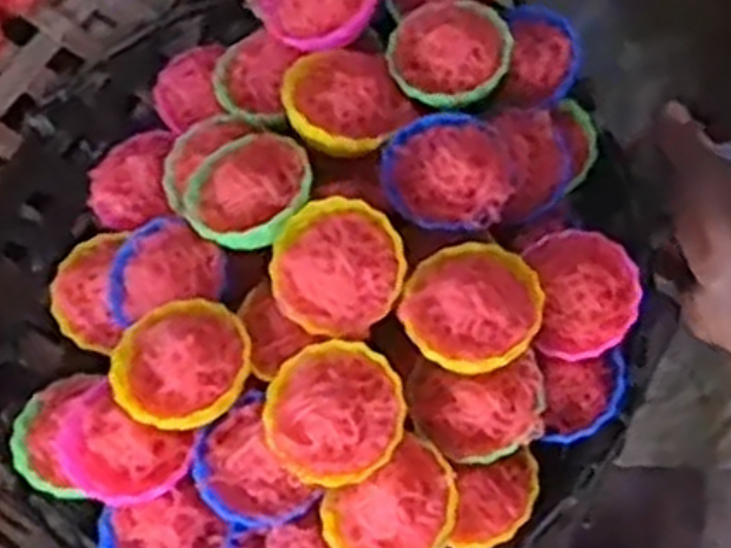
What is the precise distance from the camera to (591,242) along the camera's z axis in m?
0.516

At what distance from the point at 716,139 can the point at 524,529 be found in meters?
1.366

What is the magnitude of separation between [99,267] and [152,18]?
0.600ft

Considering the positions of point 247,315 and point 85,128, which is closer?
point 247,315

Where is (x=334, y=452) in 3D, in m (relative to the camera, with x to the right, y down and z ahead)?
(-0.012, 0.076, 0.482)

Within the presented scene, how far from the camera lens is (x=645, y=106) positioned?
5.999 feet

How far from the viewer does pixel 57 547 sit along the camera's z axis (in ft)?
1.807

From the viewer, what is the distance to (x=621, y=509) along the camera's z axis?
1.473 meters

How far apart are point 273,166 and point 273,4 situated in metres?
0.102

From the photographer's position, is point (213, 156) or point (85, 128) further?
point (85, 128)

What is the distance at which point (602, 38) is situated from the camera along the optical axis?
6.446 ft

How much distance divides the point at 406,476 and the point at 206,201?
16.3 cm

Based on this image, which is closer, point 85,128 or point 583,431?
point 583,431

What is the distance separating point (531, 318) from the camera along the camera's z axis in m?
0.485

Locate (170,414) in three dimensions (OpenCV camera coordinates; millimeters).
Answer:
(-84, 61, 497)

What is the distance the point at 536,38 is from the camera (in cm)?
56.6

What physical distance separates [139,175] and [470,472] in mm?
235

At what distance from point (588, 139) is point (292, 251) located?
170 millimetres

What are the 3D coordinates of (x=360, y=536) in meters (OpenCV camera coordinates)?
(-0.001, 0.114, 0.490)

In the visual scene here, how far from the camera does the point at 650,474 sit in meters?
1.497

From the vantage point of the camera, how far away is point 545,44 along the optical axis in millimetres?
562
